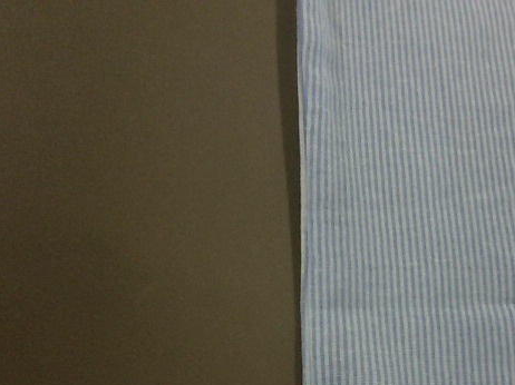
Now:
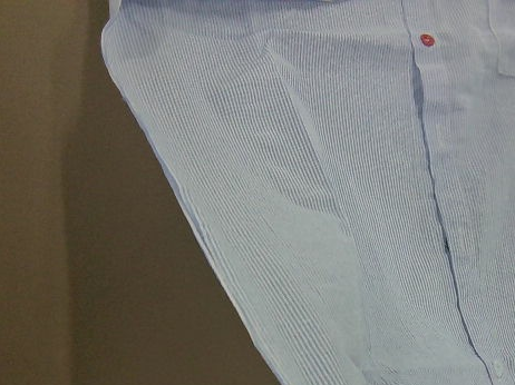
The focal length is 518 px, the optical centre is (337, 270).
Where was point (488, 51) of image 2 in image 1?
out of view
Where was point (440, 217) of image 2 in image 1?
out of view
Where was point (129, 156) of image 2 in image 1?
out of view
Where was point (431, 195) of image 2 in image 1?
out of view
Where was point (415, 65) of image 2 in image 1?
out of view
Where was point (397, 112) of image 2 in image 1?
out of view
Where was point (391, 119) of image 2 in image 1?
out of view
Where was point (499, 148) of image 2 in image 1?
out of view
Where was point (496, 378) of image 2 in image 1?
out of view
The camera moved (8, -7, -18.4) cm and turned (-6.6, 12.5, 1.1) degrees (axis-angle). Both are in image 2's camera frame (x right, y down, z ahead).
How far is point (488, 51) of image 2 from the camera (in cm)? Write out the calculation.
In image 1: out of view, so can't triangulate
Depth by eye ≈ 46.9 cm
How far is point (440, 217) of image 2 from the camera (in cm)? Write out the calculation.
In image 1: out of view, so can't triangulate
Depth by eye ≈ 43.0 cm
